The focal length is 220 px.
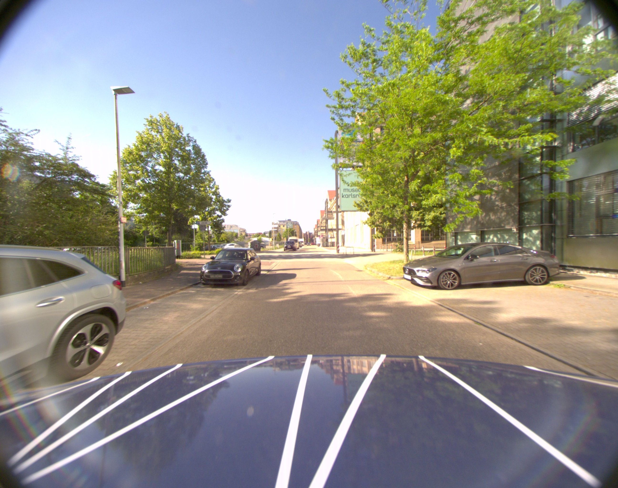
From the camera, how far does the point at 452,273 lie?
674 cm

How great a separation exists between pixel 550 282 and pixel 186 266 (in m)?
18.1

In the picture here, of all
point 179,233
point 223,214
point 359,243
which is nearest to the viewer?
point 223,214

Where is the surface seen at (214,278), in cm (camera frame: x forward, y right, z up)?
(771, -340, -113)

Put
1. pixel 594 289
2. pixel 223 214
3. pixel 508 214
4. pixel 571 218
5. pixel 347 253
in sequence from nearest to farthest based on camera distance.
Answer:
1. pixel 594 289
2. pixel 571 218
3. pixel 508 214
4. pixel 347 253
5. pixel 223 214

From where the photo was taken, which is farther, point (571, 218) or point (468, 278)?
point (571, 218)

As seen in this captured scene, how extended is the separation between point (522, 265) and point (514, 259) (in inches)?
10.3

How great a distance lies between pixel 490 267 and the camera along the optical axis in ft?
21.9

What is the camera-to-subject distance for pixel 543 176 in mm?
8990

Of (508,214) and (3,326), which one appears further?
(508,214)

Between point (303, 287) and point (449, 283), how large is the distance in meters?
4.84

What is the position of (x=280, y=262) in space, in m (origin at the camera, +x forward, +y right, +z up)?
(17.84, -2.48, -1.35)

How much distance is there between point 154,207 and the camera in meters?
19.4

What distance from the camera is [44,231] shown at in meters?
7.44

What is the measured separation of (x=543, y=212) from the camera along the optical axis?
9.19 meters

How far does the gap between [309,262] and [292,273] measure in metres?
5.80

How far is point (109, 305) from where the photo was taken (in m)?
3.02

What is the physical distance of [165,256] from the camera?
35.8 feet

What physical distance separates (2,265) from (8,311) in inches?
21.1

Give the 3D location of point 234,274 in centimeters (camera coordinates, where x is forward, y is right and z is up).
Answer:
(788, -273, -103)

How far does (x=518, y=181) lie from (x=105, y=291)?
48.0ft

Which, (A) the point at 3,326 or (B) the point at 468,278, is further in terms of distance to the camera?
(B) the point at 468,278

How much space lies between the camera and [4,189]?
724cm
